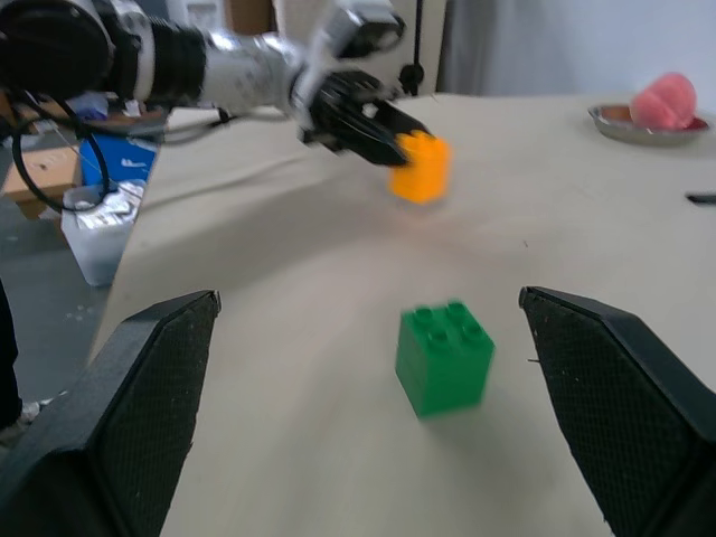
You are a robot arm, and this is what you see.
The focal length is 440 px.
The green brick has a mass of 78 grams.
**Question:** What distance is the green cube at [444, 357] from the camera at? Answer in metres. Return JSON.
**Answer:** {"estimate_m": 0.183}

**Question:** Where along the depth axis is the point at [158, 56], counting from the camera? Answer in metres. Return JSON.
**Answer:** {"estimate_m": 0.304}

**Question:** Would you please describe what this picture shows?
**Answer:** Between two dark gripper fingers, a green toy brick stands on a pale table, while another robot arm holds an orange block further back and a pinkish-red object sits in a round metallic dish.

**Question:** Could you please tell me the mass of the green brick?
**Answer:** The green brick has a mass of 78 grams.

**Question:** Give me the depth of the point at [326, 366]. Answer in metres. Return JSON.
**Answer:** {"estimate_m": 0.227}

**Question:** Of the held yellow-orange cube at [421, 167] and the point at [407, 487], which has the smaller depth? Return JSON.
**Answer:** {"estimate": "point at [407, 487]"}

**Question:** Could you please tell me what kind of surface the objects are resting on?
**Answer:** They are resting on a plain, pale tabletop.

